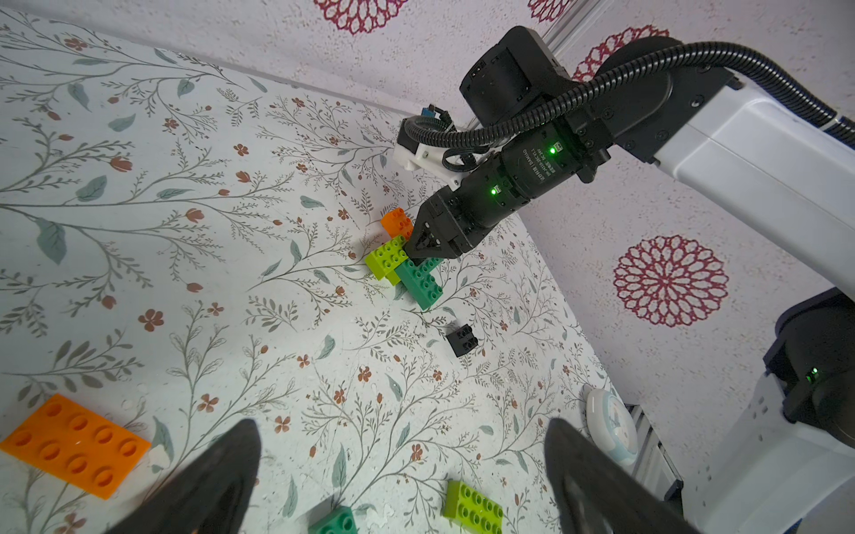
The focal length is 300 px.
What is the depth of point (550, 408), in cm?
48.5
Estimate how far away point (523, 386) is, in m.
0.47
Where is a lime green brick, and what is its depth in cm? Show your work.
Pixel: (390, 254)
Opposite edges: (371, 270), (402, 248)
Size in the image = √((402 - 371)² + (270 - 248)²) = 38 px
Real size ≈ 4.9 cm
Distance = focal length × real size / size in the image = 300 × 4.9 / 38 = 38.7 cm
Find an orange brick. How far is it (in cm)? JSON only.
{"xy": [67, 440], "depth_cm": 18.5}
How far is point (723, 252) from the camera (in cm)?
54.8
